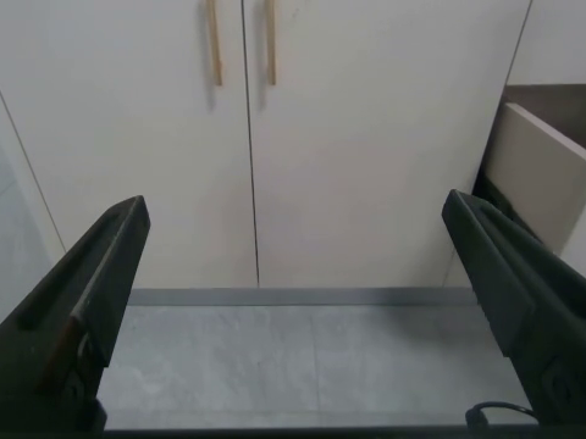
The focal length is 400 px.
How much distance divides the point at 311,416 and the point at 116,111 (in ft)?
2.213

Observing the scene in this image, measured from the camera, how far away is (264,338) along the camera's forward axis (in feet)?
3.005

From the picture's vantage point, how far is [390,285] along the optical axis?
0.904 metres

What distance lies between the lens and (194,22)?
56.6 cm

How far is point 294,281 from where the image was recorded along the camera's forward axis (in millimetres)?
886

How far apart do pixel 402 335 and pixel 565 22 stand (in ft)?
2.180

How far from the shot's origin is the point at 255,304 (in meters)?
0.975

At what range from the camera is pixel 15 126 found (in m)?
0.628

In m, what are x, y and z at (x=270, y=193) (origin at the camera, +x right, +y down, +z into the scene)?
(-0.044, -0.049, 0.747)

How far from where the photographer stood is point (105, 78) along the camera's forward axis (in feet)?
1.971

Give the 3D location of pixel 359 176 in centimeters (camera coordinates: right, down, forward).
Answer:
(11.9, -7.9, 73.6)

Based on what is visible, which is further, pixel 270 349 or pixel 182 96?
pixel 270 349

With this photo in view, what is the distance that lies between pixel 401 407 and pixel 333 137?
558 mm

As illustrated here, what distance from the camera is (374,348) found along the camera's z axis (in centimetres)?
91.0

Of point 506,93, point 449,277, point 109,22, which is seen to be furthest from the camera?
point 449,277

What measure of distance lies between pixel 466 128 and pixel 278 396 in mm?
627

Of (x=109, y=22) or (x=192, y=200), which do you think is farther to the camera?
(x=192, y=200)

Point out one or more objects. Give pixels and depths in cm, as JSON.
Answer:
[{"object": "cabinet doors", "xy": [368, 134], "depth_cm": 68.8}]
